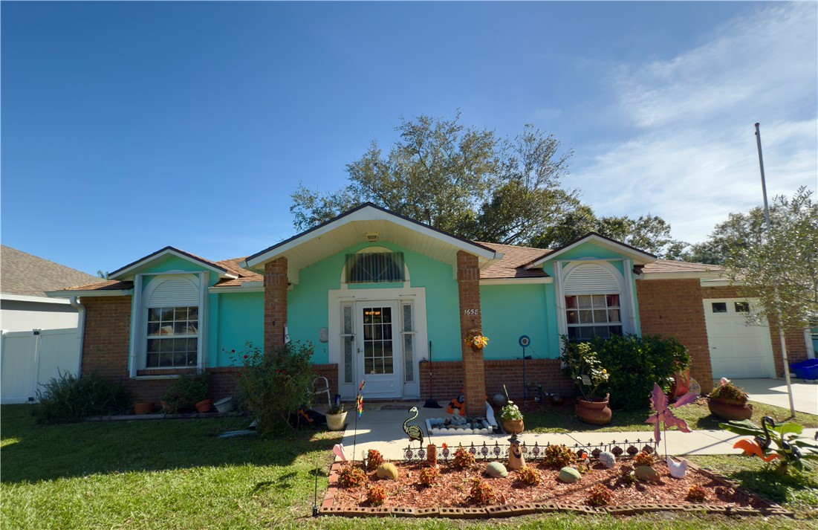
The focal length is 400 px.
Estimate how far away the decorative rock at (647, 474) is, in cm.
458.2
